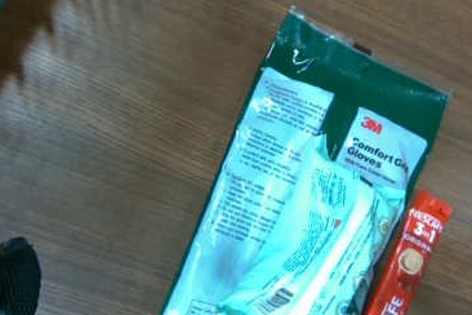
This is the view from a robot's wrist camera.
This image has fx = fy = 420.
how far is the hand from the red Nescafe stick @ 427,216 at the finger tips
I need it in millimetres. About 238 millimetres straight-line.
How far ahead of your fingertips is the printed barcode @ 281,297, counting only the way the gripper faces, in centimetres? 9.8 centimetres along the approach axis.
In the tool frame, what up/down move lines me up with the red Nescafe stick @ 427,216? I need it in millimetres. It's 128 millimetres down in the gripper's frame.
